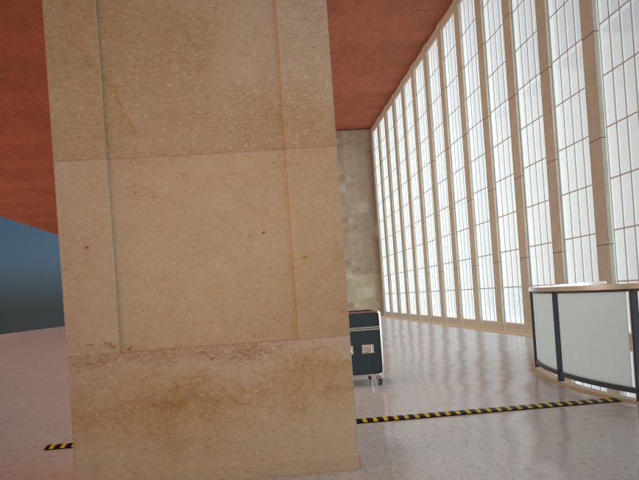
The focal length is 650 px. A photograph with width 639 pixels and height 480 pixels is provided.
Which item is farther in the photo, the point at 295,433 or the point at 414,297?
the point at 414,297

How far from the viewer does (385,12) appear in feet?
123

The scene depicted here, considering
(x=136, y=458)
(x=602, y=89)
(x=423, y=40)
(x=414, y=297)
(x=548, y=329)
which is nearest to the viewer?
(x=136, y=458)

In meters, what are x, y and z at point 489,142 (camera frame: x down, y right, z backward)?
(-4.64, 8.16, -32.12)

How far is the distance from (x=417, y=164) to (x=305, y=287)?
4062 centimetres

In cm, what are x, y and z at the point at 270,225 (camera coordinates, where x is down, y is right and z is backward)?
(-16, -53, -711)

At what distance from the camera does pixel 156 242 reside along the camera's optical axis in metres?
6.98

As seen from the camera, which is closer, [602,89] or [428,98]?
[602,89]

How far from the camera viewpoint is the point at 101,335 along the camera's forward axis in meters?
6.80

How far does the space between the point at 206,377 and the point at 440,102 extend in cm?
3582

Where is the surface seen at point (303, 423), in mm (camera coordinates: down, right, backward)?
(1980, -170, -6908)

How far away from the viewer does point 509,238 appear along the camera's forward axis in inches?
1194

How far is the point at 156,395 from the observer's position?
22.3 feet

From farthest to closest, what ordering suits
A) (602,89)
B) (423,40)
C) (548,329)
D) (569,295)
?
(423,40), (602,89), (548,329), (569,295)

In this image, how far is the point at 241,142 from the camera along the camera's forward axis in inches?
282

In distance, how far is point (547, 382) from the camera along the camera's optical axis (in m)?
12.1

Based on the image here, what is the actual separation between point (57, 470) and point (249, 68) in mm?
5299

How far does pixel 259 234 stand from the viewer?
7087 mm

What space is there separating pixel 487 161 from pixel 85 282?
28.0 m

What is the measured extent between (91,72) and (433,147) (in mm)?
36431

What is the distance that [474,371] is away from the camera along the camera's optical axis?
1438cm

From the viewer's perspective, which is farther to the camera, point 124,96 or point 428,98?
point 428,98

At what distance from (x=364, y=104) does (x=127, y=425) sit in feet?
164
